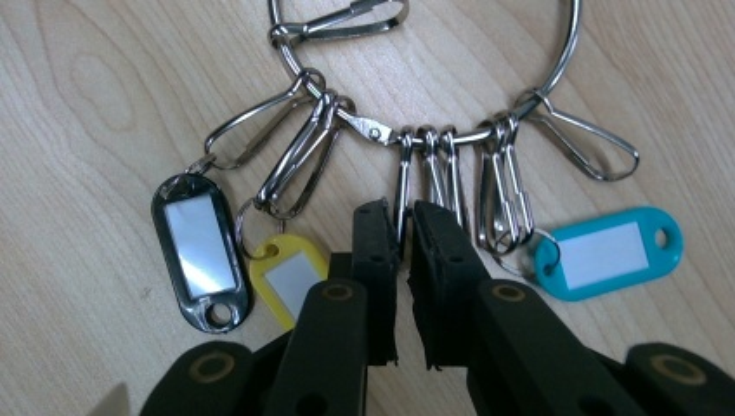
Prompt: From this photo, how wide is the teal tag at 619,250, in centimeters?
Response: 2.1 cm, roughly.

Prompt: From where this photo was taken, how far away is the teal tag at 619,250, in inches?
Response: The depth is 4.4 in.

